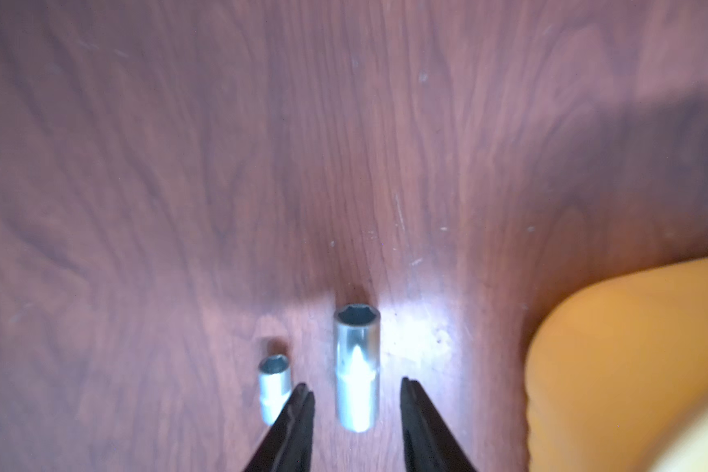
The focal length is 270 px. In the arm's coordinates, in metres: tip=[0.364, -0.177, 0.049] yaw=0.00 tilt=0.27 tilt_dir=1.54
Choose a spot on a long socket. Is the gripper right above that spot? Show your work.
Long socket: pixel (357, 364)
Going straight down, the gripper lands at: (360, 359)
Gap right in the picture ≈ -0.001 m
Gap up in the picture ≈ -0.002 m
Picture right, in the arm's axes = (cos(yaw), sin(yaw)) = (cos(0.00), sin(0.00)) = (1.000, 0.000)
Picture up, in the arm's axes = (-sin(yaw), cos(yaw)) = (0.000, 1.000)
Move = gap right × picture right + gap up × picture up = -0.001 × (1.000, 0.000) + (-0.002) × (0.000, 1.000) = (-0.001, -0.002) m
Target = tip + move = (0.364, -0.177) + (-0.001, -0.002) = (0.363, -0.179) m
Distance to move = √((-0.001)² + (-0.002)²) = 0.002 m
Lined up (within 0.02 m)? 0.002 < 0.02, so yes
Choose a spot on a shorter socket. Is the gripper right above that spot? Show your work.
Shorter socket: pixel (274, 384)
Going straight down, the gripper lands at: (360, 359)
Gap right in the picture ≈ -0.037 m
Gap up in the picture ≈ -0.014 m
Picture right, in the arm's axes = (cos(yaw), sin(yaw)) = (cos(0.00), sin(0.00)) = (1.000, 0.000)
Picture up, in the arm's axes = (-sin(yaw), cos(yaw)) = (0.000, 1.000)
Move = gap right × picture right + gap up × picture up = -0.037 × (1.000, 0.000) + (-0.014) × (0.000, 1.000) = (-0.037, -0.014) m
Target = tip + move = (0.364, -0.177) + (-0.037, -0.014) = (0.327, -0.191) m
Distance to move = √((-0.037)² + (-0.014)²) = 0.040 m
Lined up (within 0.02 m)? 0.040 ≥ 0.02, so no
